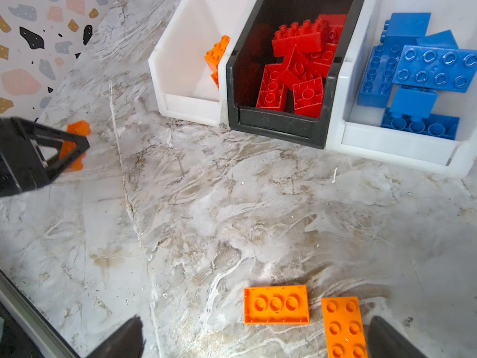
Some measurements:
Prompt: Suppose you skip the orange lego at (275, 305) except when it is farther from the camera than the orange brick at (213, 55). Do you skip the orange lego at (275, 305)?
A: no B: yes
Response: B

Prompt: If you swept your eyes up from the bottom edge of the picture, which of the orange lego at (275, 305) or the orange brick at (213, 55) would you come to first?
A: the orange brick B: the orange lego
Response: B

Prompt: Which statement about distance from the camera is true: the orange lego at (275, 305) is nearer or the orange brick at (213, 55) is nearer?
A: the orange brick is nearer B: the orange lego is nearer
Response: B

